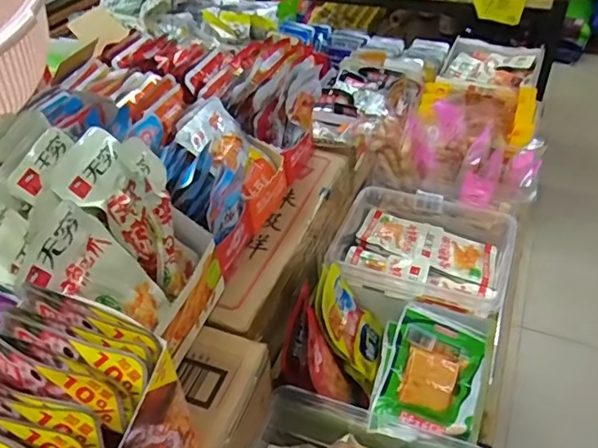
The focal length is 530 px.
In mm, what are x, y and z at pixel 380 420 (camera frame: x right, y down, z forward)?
(73, 176, 480)

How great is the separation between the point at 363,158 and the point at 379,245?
0.140 m

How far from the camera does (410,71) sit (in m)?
0.901

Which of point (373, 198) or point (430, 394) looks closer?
point (430, 394)

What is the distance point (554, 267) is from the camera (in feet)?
5.592

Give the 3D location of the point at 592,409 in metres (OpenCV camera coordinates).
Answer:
(0.882, 0.556, 1.604)

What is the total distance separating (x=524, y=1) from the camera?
154.3 cm

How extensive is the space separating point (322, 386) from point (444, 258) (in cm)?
24.3

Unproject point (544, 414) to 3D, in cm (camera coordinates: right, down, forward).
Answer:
(75.5, 58.4, 164.3)

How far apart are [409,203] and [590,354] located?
45.71 inches

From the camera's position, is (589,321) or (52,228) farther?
(589,321)

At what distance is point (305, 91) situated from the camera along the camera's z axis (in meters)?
0.590

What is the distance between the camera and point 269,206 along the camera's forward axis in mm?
563

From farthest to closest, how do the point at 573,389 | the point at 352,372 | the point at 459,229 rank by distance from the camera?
the point at 573,389 → the point at 459,229 → the point at 352,372

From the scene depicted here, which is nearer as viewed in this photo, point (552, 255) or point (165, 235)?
point (165, 235)

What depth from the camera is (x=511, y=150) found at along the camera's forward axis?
0.768 meters

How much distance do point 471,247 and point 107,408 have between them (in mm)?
514

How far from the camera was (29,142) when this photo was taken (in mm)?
408

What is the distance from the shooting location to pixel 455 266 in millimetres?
655

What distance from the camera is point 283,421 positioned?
541 mm

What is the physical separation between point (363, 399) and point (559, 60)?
2.476 m

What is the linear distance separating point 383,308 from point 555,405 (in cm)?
129.2

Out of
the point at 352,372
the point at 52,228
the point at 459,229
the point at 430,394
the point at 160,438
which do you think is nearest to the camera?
the point at 160,438
